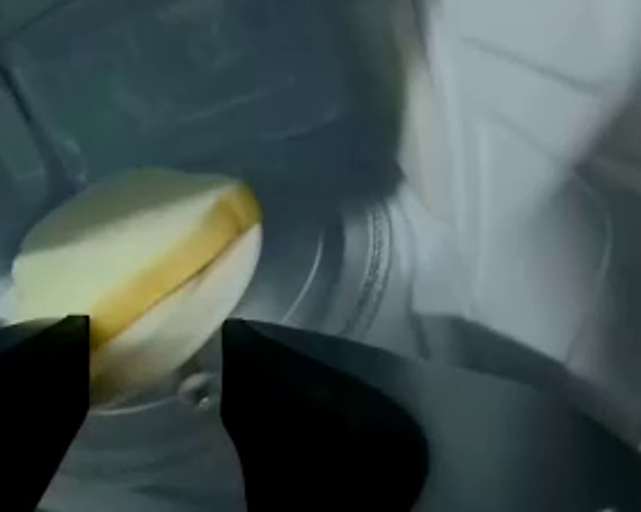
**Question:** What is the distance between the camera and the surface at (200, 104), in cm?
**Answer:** The camera is 25.1 cm from the surface at (200, 104).

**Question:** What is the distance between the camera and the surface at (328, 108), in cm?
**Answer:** The camera is 26.7 cm from the surface at (328, 108).

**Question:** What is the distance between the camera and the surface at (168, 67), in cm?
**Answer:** The camera is 22.6 cm from the surface at (168, 67).

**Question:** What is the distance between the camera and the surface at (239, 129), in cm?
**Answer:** The camera is 26.9 cm from the surface at (239, 129).

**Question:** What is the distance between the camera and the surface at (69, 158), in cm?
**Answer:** The camera is 26.1 cm from the surface at (69, 158).

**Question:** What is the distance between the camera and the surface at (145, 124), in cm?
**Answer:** The camera is 25.4 cm from the surface at (145, 124).

